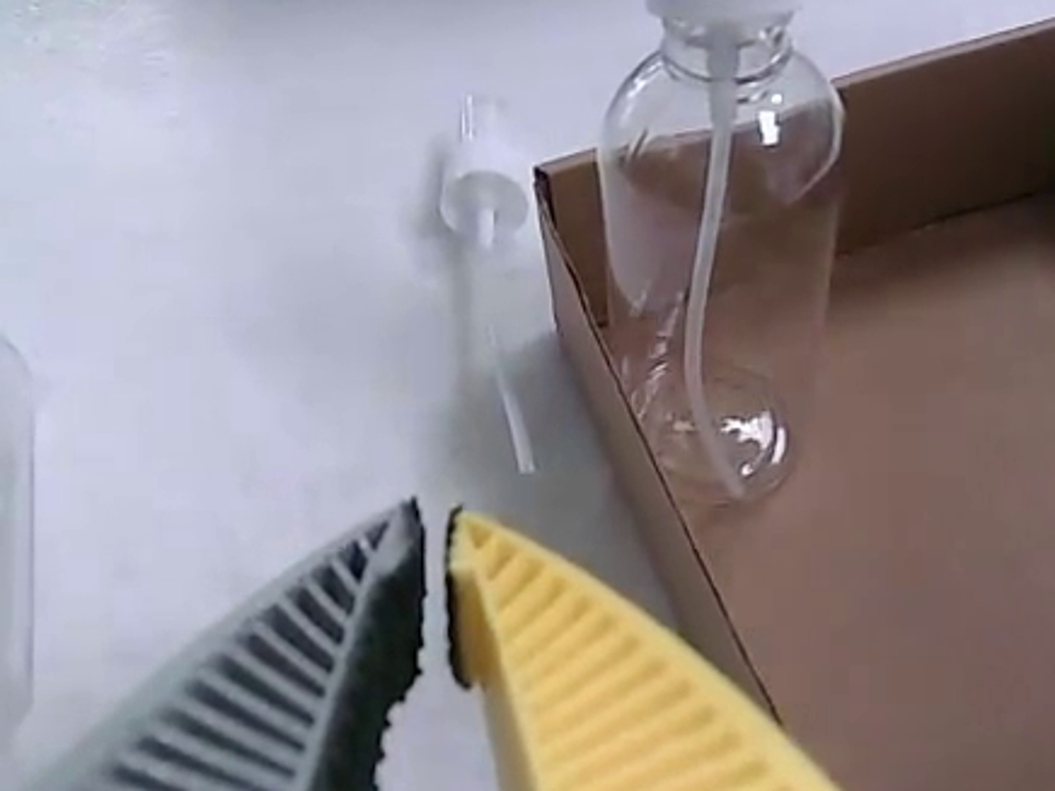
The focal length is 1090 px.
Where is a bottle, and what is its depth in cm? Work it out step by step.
Location: (719, 148)
Opposite edges: (606, 120), (840, 120)
Span in pixels = 840 - 606 = 234 px
Actual span ~ 3.8 cm
Depth = focal length * actual span / span in pixels = 1090 * 3.8 / 234 = 17.7 cm
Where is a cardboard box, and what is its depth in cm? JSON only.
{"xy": [998, 605], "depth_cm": 20.9}
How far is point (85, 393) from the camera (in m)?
0.273
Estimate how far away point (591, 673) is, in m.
0.103
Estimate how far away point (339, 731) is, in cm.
9.5
